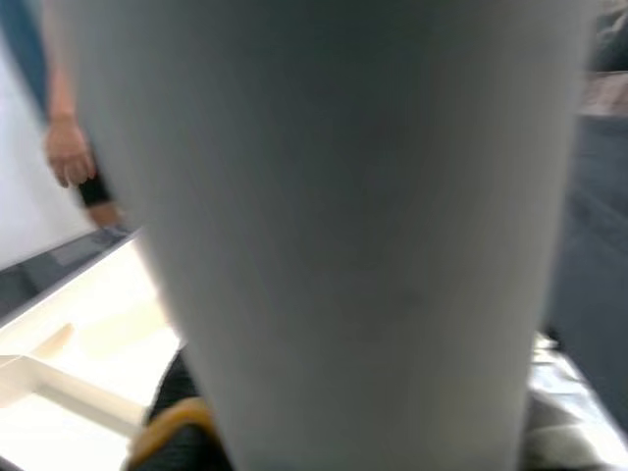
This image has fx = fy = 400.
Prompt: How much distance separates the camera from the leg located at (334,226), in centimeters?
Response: 4.7

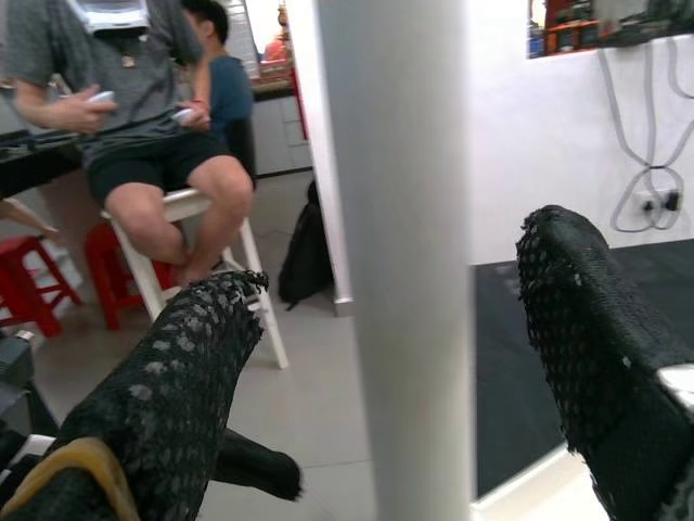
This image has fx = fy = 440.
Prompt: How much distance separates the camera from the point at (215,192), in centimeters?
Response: 103.3

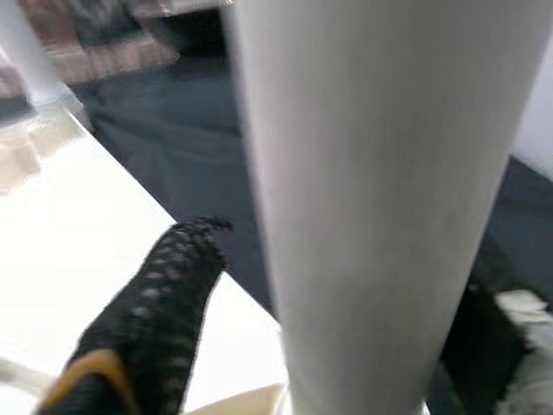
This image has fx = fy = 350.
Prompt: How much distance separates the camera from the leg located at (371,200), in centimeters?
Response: 5.0

